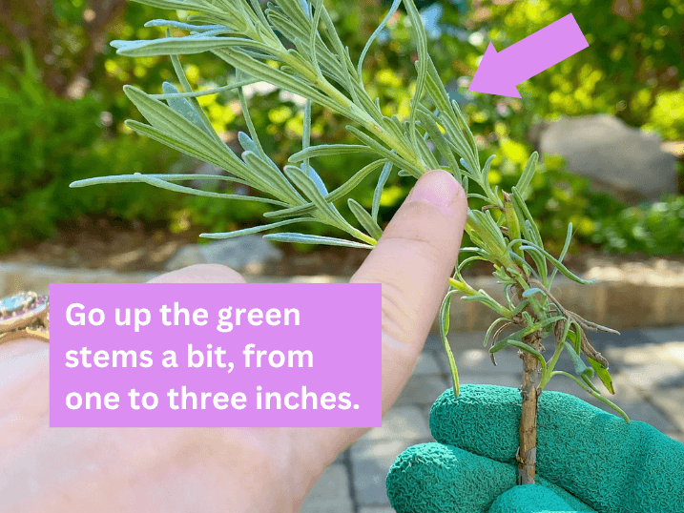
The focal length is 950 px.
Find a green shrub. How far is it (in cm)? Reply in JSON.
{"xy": [665, 228], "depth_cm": 258.7}
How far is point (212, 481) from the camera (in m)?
0.506
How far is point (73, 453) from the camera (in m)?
0.504
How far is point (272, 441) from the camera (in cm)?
52.5
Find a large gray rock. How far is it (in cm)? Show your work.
Position in the image: (610, 154)
Edges: (533, 126), (676, 181)
Span in pixels = sqrt((676 - 533)^2 + (181 - 126)^2) = 153 px
Real span: about 51.5 cm
Distance = focal length * real span / span in pixels = 950 * 51.5 / 153 = 319.8 cm
